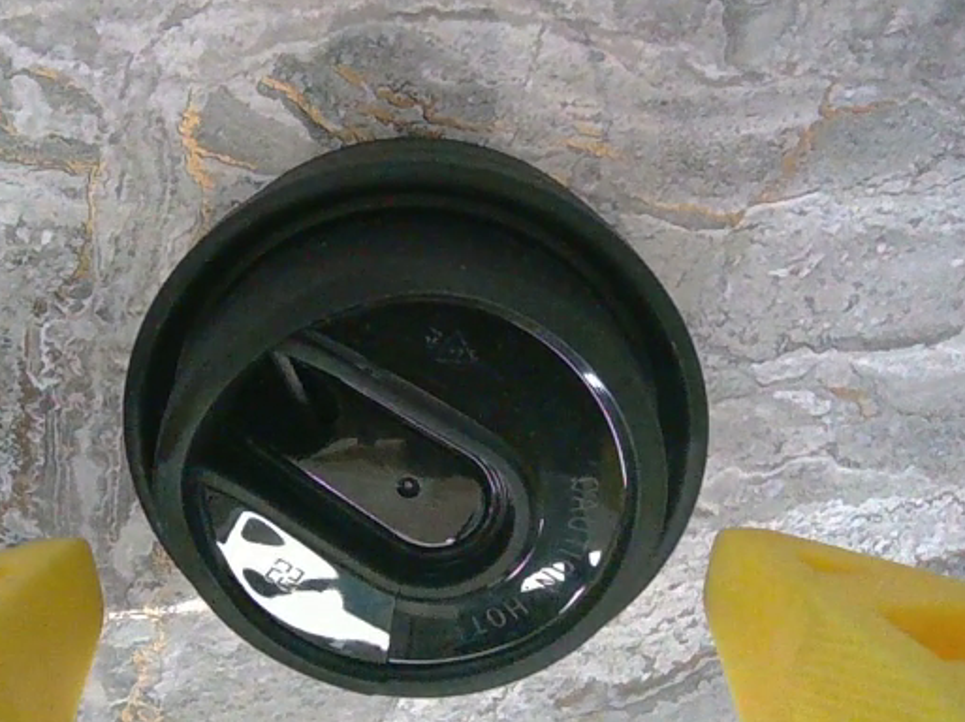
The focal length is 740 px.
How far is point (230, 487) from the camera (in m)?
0.10
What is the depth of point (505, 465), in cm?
9.9
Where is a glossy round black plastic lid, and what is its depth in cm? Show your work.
Location: (412, 463)
Edges: (237, 212), (593, 632)
Size in pixels = sqrt((593 - 237)^2 + (632 - 212)^2) = 551 px
Real size ≈ 8.3 cm
Depth = focal length * real size / size in pixels = 740 * 8.3 / 551 = 11.1 cm
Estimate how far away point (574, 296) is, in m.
0.10
